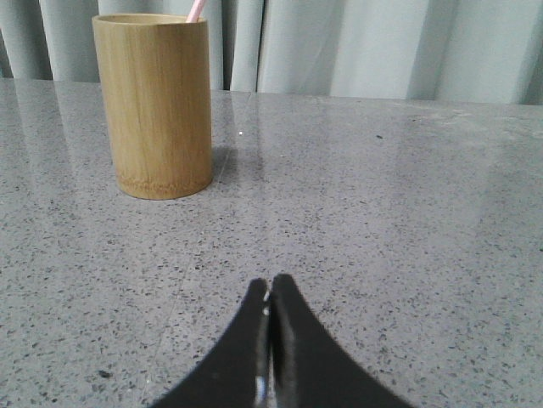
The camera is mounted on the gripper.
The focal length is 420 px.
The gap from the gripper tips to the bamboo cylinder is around 21.6 centimeters.
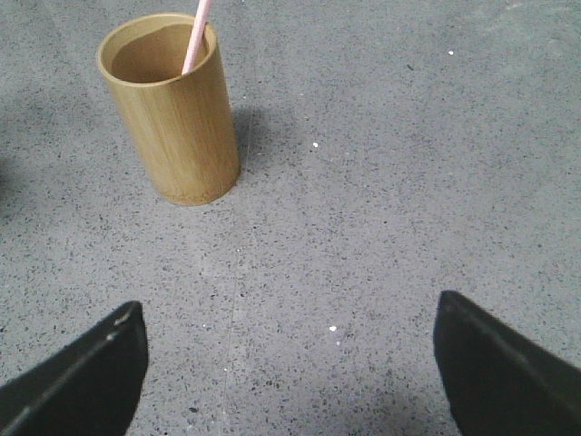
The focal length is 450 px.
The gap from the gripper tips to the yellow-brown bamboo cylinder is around 21.7 centimeters.
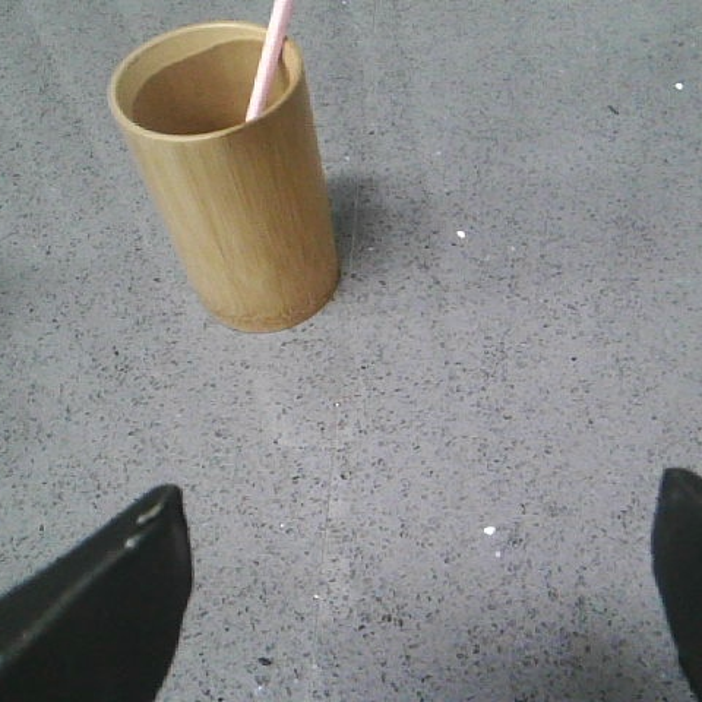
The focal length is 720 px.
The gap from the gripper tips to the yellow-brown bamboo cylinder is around 21.9 centimeters.
